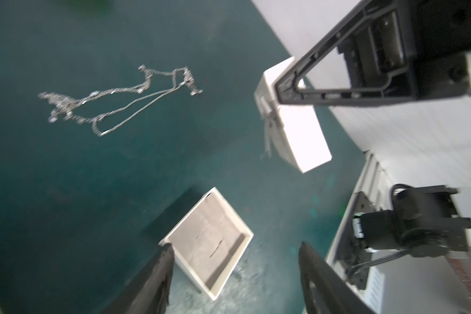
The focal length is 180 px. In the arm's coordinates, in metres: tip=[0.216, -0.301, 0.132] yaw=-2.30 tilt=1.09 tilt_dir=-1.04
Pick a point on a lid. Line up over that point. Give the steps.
Lid: pixel (301, 138)
Spot straight below the gripper: (181, 260)
Error right in the image ≈ 0.040 m
Error up in the image ≈ 0.069 m
Image right, in the arm's axes = (cos(yaw), sin(yaw)) = (cos(-2.30), sin(-2.30)) = (-0.666, -0.746)
Image up, in the arm's axes = (-sin(yaw), cos(yaw)) = (0.746, -0.666)
Move = error right × image right + error up × image up = 0.040 × (-0.666, -0.746) + 0.069 × (0.746, -0.666) = (0.025, -0.076) m
New position = tip + move = (0.216, -0.301) + (0.025, -0.076) = (0.241, -0.377) m
Distance to move = √(0.025² + (-0.076)²) = 0.080 m
Lined up before the move (within 0.02 m)? 0.080 ≥ 0.02, so no
